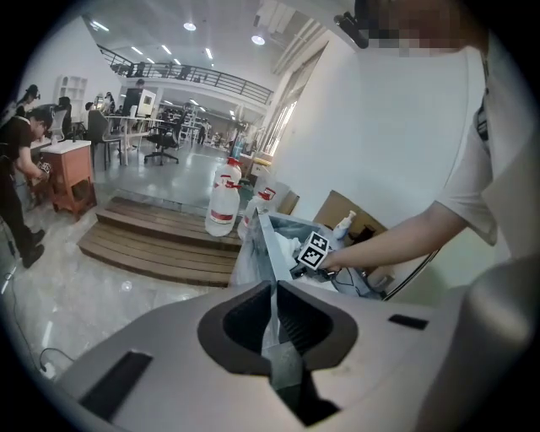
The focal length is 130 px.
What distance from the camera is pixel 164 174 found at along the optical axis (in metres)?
1.602

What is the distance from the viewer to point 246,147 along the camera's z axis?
5.109 metres

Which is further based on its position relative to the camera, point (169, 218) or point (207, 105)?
point (207, 105)

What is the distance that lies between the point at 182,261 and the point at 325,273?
1060mm

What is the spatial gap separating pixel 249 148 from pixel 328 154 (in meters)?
4.934

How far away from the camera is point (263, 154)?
2.656m

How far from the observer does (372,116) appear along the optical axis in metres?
0.618

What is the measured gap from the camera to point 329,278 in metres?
0.384

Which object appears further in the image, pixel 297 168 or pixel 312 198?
pixel 297 168

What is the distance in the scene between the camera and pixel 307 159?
1.299 m

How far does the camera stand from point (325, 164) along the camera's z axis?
1.029 metres

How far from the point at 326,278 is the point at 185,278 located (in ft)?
3.207

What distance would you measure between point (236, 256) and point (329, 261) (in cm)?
101.1

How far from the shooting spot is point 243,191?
7.246 ft

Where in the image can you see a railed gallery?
(195, 77)

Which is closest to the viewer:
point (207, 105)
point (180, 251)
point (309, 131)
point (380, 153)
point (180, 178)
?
point (380, 153)

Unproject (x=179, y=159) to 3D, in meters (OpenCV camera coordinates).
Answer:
(-2.096, -1.291, 2.415)

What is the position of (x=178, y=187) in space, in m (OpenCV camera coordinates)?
(-1.213, -0.363, 1.443)
